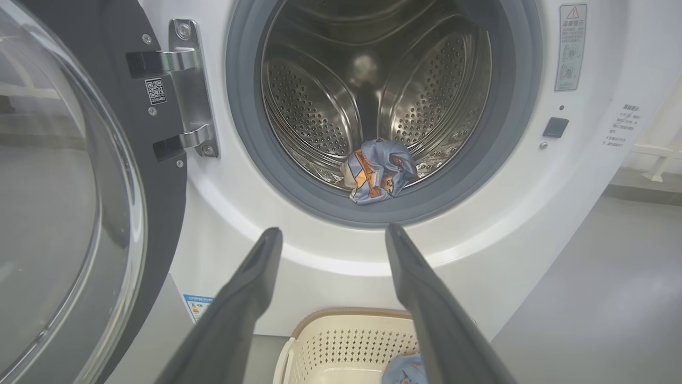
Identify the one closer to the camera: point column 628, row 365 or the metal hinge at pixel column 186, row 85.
The metal hinge at pixel column 186, row 85

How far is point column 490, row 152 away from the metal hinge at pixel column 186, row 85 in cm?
Roughly 35.2 centimeters

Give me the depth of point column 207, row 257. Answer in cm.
Roughly 39.2 centimeters

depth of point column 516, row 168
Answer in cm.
Roughly 32.8 centimeters

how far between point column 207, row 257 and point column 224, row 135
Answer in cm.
Roughly 19.7 centimeters

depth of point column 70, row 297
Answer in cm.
Roughly 18.4 centimeters

